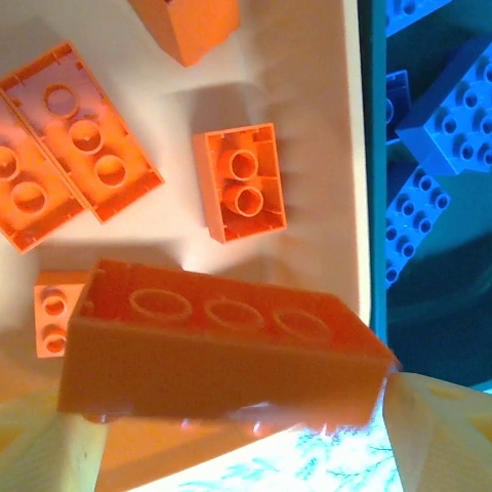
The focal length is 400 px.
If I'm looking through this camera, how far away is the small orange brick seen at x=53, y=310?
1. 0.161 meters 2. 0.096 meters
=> 1.
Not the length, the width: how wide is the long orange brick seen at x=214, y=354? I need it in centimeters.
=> 3.0 centimeters
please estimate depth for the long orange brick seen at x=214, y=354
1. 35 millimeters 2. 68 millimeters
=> 2.
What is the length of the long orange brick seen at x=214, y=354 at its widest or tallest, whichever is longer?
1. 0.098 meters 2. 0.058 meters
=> 2.
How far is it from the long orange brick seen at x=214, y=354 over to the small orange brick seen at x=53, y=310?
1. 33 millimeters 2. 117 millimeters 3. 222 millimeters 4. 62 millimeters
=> 2.
